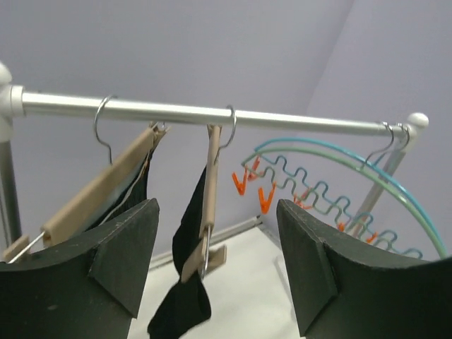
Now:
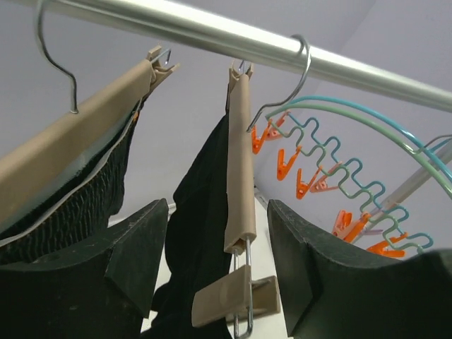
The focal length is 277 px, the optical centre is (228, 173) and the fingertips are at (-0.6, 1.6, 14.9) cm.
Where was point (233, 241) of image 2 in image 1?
[202, 229]
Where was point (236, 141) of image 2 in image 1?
[207, 173]
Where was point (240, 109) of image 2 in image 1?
[212, 150]
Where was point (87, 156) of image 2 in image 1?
[119, 190]
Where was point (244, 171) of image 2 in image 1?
[209, 185]
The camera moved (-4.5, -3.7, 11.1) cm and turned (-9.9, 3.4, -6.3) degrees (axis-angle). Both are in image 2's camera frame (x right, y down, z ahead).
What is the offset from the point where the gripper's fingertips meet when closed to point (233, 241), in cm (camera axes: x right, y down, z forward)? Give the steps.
Match in image 1: (202, 229)
Lens distortion: small
Without the rotation = (202, 229) rotated by (9.9, -3.4, 6.3) degrees = (183, 177)
Parallax in y = 177 − 241 = -64 px
Pixels from centre = 177 − 173 = 4 px
Depth = (focal length × move down − pixels from centre × move ahead) ÷ parallax = (277 × (-3.7) − 4 × 11.1) ÷ (-64) = (-1024.9 − 44.4) ÷ (-64) = -1069.3 ÷ (-64) = 16.7 cm
Right of the camera = (x − centre x) × depth ÷ focal length = (233 − 228) × 16.7 ÷ 277 = 0.3 cm
Down from the camera = (y − centre y) × depth ÷ focal length = (241 − 173) × 16.7 ÷ 277 = 4.1 cm
From the fingertips = (right, down, depth) − fingertips = (0.3, 4.1, 16.7) − (-0.6, 1.6, 14.9) = (0.9, 2.5, 1.8) cm
Between the fingers? no
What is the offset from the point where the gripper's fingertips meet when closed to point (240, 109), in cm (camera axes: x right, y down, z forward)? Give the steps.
Match in image 1: (212, 150)
Lens distortion: small
Without the rotation = (212, 150) rotated by (9.9, -3.4, 6.3) degrees = (200, 98)
Parallax in x = 200 − 240 = -40 px
Pixels from centre = 200 − 228 = -28 px
Depth = (focal length × move right − pixels from centre × move ahead) ÷ parallax = (277 × (-4.5) − (-28) × 11.1) ÷ (-40) = (-1246.5 − (-310.8)) ÷ (-40) = -935.7 ÷ (-40) = 23.4 cm
Right of the camera = (x − centre x) × depth ÷ focal length = (240 − 228) × 23.4 ÷ 277 = 1.0 cm
Down from the camera = (y − centre y) × depth ÷ focal length = (109 − 173) × 23.4 ÷ 277 = -5.4 cm
From the fingertips = (right, down, depth) − fingertips = (1.0, -5.4, 23.4) − (-0.6, 1.6, 14.9) = (1.6, -7.0, 8.5) cm
Between the fingers? no
